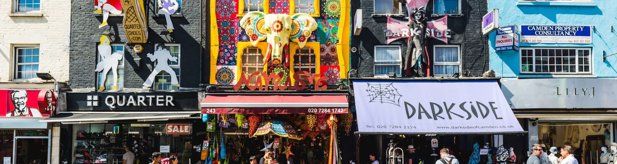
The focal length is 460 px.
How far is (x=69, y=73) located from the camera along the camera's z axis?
14117mm

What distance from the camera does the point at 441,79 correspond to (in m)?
13.9

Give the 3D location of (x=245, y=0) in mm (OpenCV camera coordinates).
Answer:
(-1973, -2532, 14445)

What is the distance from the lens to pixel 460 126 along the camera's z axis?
12.6 metres

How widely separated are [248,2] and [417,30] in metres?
5.24

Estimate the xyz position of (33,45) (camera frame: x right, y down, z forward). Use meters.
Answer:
(-8.47, -1.12, 14.24)

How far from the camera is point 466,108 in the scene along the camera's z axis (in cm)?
1312

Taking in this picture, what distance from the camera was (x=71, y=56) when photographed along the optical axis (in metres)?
14.1

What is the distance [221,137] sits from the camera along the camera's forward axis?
1408 centimetres

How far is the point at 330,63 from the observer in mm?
14133

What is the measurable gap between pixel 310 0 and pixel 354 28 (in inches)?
67.1

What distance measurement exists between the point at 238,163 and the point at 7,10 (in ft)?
27.7

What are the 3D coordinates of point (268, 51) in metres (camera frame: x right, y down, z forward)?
(-1.21, -0.91, 13.84)

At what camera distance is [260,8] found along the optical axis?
14414 millimetres

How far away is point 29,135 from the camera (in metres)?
14.0

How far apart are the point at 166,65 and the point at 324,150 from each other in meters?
5.49

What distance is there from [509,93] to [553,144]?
332 centimetres

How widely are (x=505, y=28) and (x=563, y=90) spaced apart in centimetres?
253
